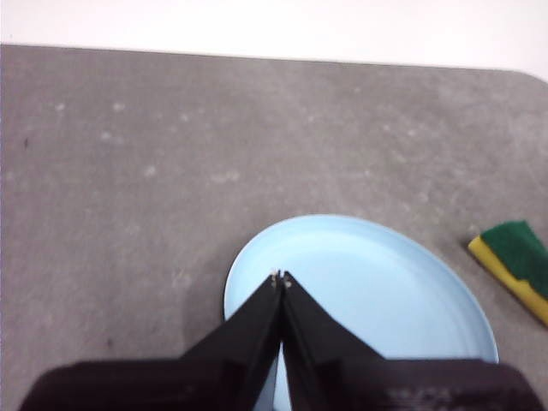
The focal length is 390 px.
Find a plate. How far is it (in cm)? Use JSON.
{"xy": [369, 300], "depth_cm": 32.0}
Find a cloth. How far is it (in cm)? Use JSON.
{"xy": [519, 262], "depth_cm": 36.5}
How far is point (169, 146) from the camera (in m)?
0.446
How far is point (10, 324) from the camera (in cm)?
25.3
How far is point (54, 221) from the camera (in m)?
0.328
